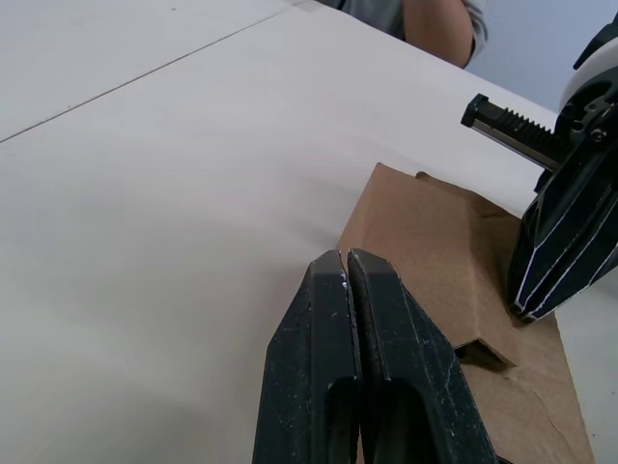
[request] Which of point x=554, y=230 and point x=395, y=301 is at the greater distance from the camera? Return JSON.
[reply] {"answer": "point x=554, y=230"}
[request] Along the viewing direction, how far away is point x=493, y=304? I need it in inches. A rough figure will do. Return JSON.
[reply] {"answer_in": 4}
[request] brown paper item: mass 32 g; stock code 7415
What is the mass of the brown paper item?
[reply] The brown paper item has a mass of 32 g.
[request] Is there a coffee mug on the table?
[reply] No, there is no coffee mug in view.
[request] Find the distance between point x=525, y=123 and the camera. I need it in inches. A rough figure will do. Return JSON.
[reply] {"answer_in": 6}
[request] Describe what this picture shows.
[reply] Black gripper fingers point over a white table toward a folded brown paper or cardboard item, with another robot gripper touching it on the right and part of a person's arm in the background.
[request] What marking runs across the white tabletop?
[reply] A thin dark straight line runs across it.
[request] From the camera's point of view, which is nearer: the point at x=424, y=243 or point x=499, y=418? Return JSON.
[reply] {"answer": "point x=499, y=418"}
